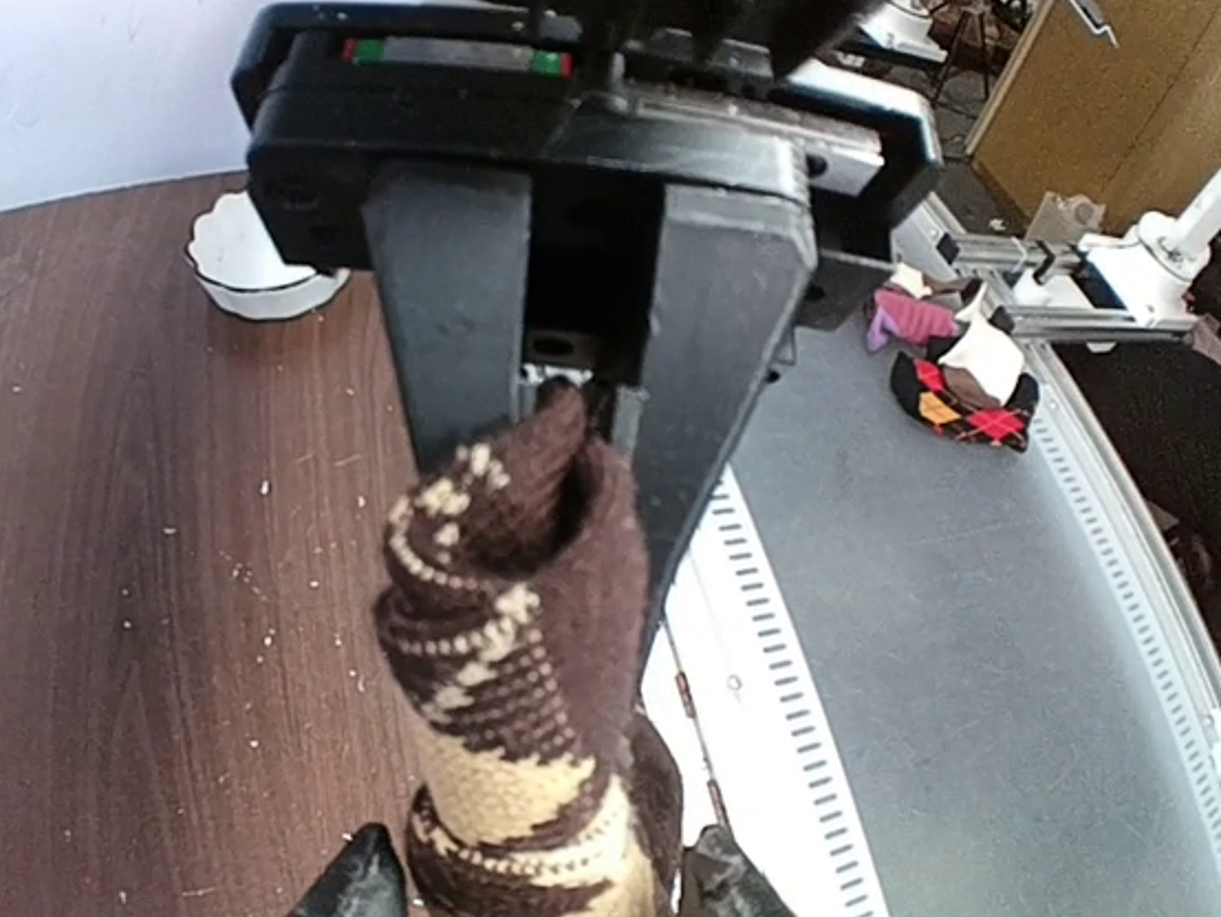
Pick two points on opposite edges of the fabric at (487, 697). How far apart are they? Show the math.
Real span: about 2.3 cm
Edge pixels: (407, 708), (635, 679)
Span in the image = sqrt((635 - 407)^2 + (708 - 679)^2) = 230 px
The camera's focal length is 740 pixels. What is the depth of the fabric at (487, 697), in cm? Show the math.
Distance from the camera = focal length * real span / span in the image = 740 * 2.3 / 230 = 7.4 cm
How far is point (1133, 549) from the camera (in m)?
0.528
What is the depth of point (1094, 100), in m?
1.791
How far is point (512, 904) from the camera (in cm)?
7.6
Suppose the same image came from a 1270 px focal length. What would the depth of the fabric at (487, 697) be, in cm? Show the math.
Distance from the camera = focal length * real span / span in the image = 1270 * 2.3 / 230 = 12.7 cm
